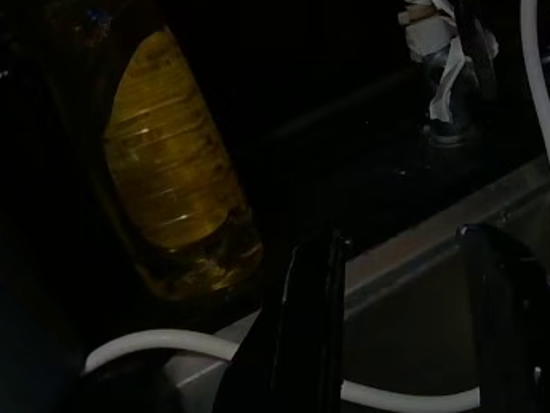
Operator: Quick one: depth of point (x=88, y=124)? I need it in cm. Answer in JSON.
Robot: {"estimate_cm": 39.2}
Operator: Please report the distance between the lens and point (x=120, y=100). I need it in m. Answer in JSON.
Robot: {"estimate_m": 0.389}
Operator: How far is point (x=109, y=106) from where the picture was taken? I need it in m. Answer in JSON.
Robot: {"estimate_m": 0.389}
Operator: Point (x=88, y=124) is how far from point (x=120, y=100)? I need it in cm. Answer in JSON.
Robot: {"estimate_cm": 2.3}
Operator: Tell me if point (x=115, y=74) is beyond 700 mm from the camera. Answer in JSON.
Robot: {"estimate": false}
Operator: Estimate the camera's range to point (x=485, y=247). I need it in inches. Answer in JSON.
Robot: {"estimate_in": 3.8}
